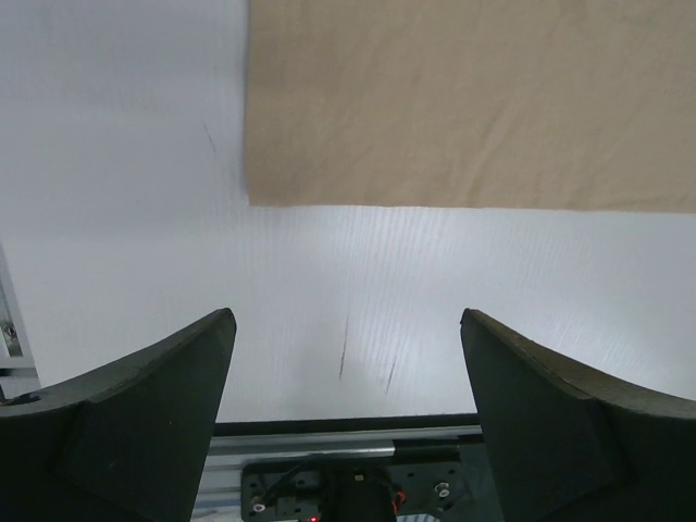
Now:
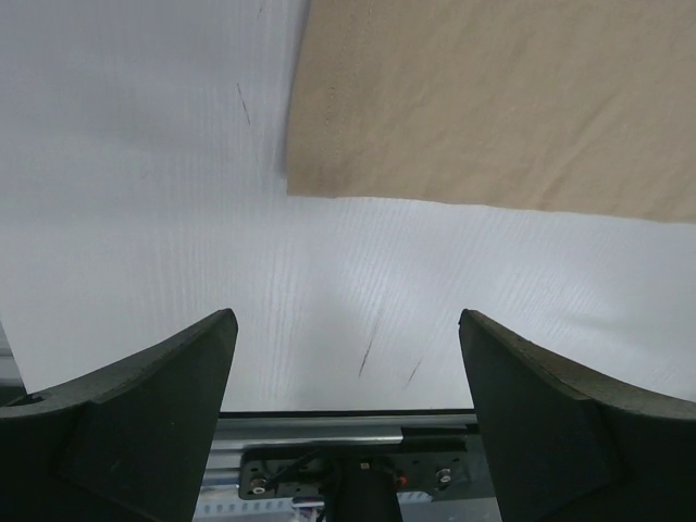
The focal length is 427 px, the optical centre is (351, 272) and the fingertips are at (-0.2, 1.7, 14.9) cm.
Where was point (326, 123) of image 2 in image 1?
[274, 147]
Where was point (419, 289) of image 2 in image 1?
[378, 290]
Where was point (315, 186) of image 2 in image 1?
[271, 198]
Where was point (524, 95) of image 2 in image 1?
[429, 111]
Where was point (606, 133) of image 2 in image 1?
[507, 137]
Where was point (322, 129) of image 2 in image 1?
[271, 152]
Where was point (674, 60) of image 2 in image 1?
[546, 74]
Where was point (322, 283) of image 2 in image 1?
[292, 288]
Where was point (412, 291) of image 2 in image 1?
[373, 292]
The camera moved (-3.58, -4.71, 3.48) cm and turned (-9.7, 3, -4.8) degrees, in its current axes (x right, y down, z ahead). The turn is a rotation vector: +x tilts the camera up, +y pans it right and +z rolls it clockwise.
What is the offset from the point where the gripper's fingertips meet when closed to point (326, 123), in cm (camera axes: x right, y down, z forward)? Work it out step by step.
In image 1: (274, 147)
Lens distortion: small
Corrected for the turn = (274, 147) rotated by (9.7, -3, 4.8) degrees = (259, 54)
Parallax in y = 54 - 123 = -69 px
Pixels from centre = 54 - 272 = -218 px
Depth = (focal length · move down - pixels from centre · move ahead) / parallax = (427 · (-4.71) - (-218) · 3.48) / (-69) = (-2011.17 - (-758.64)) / (-69) = -1252.53 / (-69) = 18.2 cm
Right of the camera = (x - centre x) · depth / focal length = (326 - 351) · 18.2 / 427 = -1.1 cm
Down from the camera = (y - centre y) · depth / focal length = (123 - 272) · 18.2 / 427 = -6.4 cm
Offset = (right, down, depth) - fingertips = (-1.1, -6.4, 18.2) - (-0.2, 1.7, 14.9) = (-0.9, -8.1, 3.3) cm
Between the fingers? no
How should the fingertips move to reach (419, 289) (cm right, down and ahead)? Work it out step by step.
In image 1: (378, 290)
Lens distortion: small
Corrected for the turn = (378, 290) rotated by (9.7, -3, 4.8) degrees = (357, 219)
Parallax in y = 219 - 289 = -70 px
Pixels from centre = 219 - 272 = -53 px
Depth = (focal length · move down - pixels from centre · move ahead) / parallax = (427 · (-4.71) - (-53) · 3.48) / (-70) = (-2011.17 - (-184.44)) / (-70) = -1826.73 / (-70) = 26.1 cm
Right of the camera = (x - centre x) · depth / focal length = (419 - 351) · 26.1 / 427 = 4.2 cm
Down from the camera = (y - centre y) · depth / focal length = (289 - 272) · 26.1 / 427 = 1.0 cm
Offset = (right, down, depth) - fingertips = (4.2, 1.0, 26.1) - (-0.2, 1.7, 14.9) = (4.4, -0.7, 11.2) cm
Between the fingers? no
